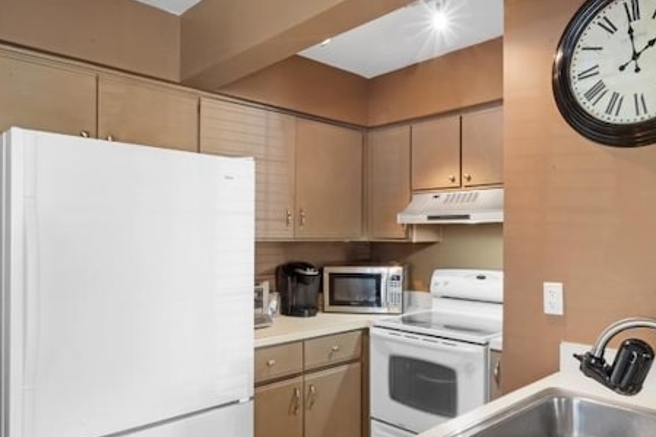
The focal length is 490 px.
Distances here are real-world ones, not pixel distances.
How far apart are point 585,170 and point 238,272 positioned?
1.33 metres

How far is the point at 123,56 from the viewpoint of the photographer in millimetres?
2265

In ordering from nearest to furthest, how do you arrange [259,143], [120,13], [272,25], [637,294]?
1. [637,294]
2. [272,25]
3. [120,13]
4. [259,143]

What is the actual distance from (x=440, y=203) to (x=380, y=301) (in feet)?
2.37

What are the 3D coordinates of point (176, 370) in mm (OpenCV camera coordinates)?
(-538, 548, 1797)

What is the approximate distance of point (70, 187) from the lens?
1.62 meters

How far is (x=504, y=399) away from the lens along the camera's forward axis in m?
1.29

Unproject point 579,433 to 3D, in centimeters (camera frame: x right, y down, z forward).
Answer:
(70, 60, 126)

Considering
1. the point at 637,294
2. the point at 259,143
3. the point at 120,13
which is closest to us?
the point at 637,294

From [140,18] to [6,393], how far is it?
1.62 m

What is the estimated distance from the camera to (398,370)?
2443 millimetres

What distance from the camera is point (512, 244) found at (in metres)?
1.70

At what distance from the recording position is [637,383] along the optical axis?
923mm

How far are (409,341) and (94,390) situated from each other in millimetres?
1371

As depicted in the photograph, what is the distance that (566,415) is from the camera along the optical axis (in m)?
1.28

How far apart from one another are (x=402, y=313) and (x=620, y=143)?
5.84 feet

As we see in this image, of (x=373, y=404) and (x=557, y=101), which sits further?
(x=373, y=404)

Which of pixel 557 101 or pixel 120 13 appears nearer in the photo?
pixel 557 101

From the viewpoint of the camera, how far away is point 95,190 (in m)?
1.66

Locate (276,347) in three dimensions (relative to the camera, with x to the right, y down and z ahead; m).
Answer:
(-0.24, 0.62, 2.37)

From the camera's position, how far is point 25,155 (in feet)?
5.08

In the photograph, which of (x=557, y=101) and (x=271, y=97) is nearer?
(x=557, y=101)

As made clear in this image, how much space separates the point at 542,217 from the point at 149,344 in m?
1.43
